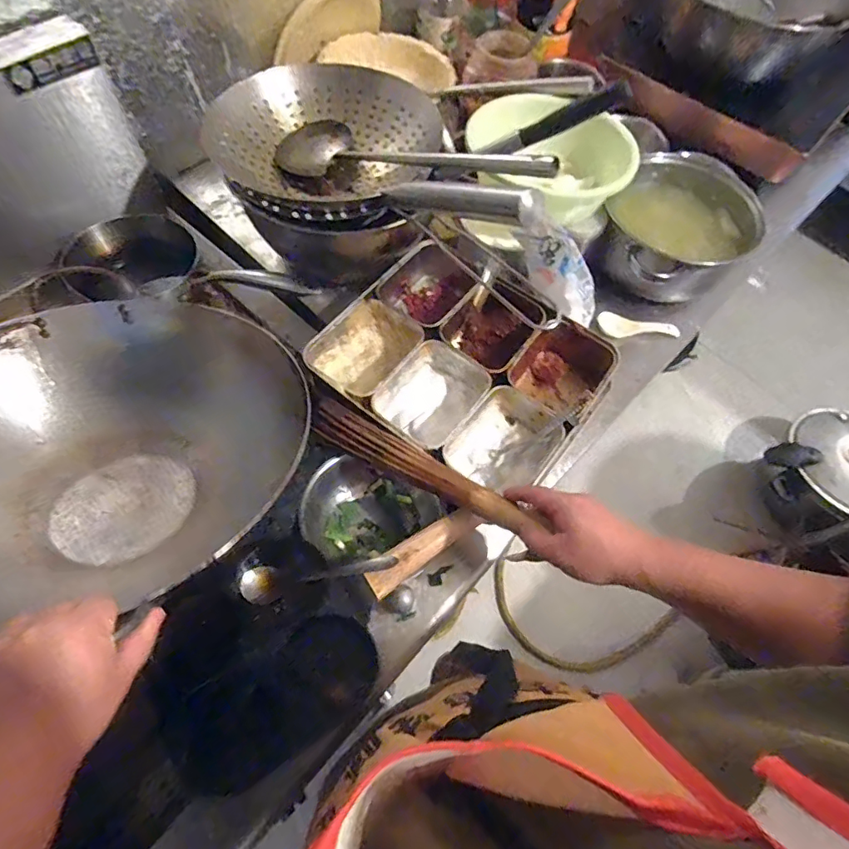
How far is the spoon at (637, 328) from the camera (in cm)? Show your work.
Opposite edges: (596, 321), (679, 337)
Physical size parallel to the image plane ≈ 12.6 cm
Size in the image = √((679 - 596)² + (337 - 321)²) = 85 px
Focal length ≈ 520 px
Distance = focal length · physical size / size in the image = 520 · 12.6 / 85 = 77.1 cm
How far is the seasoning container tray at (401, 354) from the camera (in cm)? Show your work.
Opposite edges: (362, 293), (575, 428)
Physical size parallel to the image plane ≈ 33.6 cm
Size in the image = √((575 - 362)² + (428 - 293)²) = 252 px
Distance = focal length · physical size / size in the image = 520 · 33.6 / 252 = 69.3 cm
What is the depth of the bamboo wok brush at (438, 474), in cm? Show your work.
Opposite edges: (315, 405), (543, 529)
Physical size parallel to the image plane ≈ 28.2 cm
Size in the image = √((543 - 315)² + (529 - 405)²) = 260 px
Distance = focal length · physical size / size in the image = 520 · 28.2 / 260 = 56.4 cm
